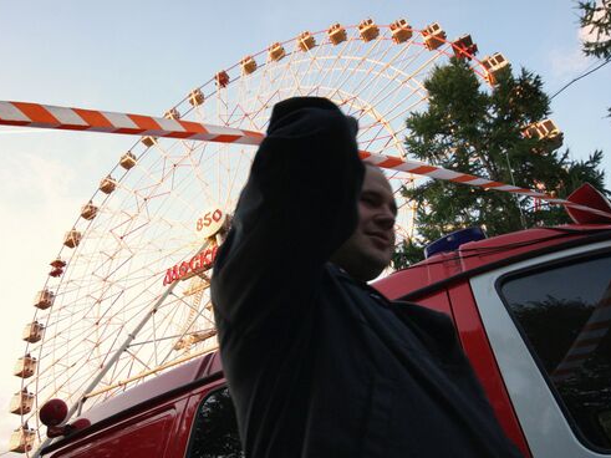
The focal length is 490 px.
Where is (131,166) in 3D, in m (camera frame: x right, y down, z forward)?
(-5.66, -2.04, 15.66)

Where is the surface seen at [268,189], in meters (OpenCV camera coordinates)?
(-0.05, -0.05, 0.68)

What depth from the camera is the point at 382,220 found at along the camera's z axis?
3.72 ft

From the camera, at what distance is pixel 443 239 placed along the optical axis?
2222 millimetres

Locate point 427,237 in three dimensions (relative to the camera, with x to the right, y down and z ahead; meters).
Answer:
(2.69, 0.18, 11.06)

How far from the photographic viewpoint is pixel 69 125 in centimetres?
159

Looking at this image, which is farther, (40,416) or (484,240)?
(40,416)

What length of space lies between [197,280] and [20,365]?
5.53 metres

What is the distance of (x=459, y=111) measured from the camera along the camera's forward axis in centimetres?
1117

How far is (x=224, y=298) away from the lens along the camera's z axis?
28.3 inches

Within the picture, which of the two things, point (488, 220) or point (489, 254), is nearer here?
point (489, 254)

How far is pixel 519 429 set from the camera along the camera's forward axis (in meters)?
1.44

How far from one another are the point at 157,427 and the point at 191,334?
956 centimetres

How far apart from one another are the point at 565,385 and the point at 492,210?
370 inches

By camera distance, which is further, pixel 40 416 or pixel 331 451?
pixel 40 416

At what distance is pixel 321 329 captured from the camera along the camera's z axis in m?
0.78

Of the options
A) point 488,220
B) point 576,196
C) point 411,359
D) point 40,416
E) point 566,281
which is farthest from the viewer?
point 488,220

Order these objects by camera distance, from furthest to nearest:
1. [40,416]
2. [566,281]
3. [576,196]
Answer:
[40,416] → [576,196] → [566,281]

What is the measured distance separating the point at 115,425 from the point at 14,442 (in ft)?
40.5

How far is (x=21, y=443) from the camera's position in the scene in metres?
12.0

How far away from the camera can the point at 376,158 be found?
259 centimetres

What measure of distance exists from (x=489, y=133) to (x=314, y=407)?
36.3 ft

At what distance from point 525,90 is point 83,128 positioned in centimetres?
1135
